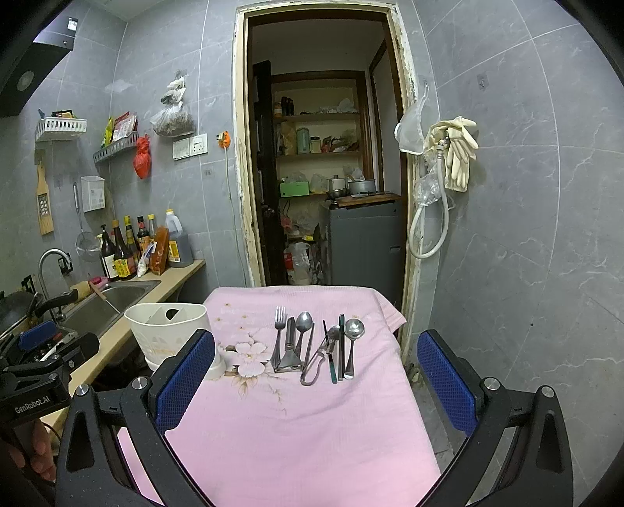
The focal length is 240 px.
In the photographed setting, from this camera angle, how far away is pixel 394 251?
137.4 centimetres

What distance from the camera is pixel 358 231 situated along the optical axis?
4.311 feet

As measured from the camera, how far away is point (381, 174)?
1849 mm

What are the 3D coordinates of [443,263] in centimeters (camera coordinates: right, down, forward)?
(56.3, 0.2, 93.4)

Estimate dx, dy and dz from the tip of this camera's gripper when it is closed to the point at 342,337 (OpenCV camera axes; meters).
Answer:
(0.056, 0.114, 0.336)

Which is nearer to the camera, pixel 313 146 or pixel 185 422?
pixel 185 422

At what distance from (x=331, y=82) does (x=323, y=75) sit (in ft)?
0.354

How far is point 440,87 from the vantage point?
26.59 inches

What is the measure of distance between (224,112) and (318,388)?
3.218ft

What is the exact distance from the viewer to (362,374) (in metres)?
0.368

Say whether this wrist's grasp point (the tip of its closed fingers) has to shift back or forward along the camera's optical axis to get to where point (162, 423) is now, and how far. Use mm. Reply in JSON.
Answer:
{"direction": "back", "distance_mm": 75}

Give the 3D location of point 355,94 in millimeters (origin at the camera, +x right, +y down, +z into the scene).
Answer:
(383, -1556, 1783)

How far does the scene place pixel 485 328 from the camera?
2.043 ft

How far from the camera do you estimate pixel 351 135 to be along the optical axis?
198.6 cm

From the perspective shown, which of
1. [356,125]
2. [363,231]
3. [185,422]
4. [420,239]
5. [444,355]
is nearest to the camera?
[444,355]

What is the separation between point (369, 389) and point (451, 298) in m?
0.726

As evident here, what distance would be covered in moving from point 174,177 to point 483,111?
1.183 m

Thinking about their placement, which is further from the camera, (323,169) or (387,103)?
(323,169)

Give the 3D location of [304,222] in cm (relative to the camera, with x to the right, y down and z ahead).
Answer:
(-8.8, -38.7, 223.2)

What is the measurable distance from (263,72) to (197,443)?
79.63 inches

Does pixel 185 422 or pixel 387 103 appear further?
pixel 387 103

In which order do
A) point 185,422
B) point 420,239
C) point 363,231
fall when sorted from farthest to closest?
point 363,231 > point 420,239 > point 185,422

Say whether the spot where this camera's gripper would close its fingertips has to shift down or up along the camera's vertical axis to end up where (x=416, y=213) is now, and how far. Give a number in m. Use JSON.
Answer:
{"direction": "up", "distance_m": 0.216}

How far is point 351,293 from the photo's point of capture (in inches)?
25.15

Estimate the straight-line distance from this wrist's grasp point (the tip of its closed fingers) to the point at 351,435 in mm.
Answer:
239

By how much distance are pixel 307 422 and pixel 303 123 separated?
226.5 centimetres

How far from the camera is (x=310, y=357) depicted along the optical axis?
42.0 centimetres
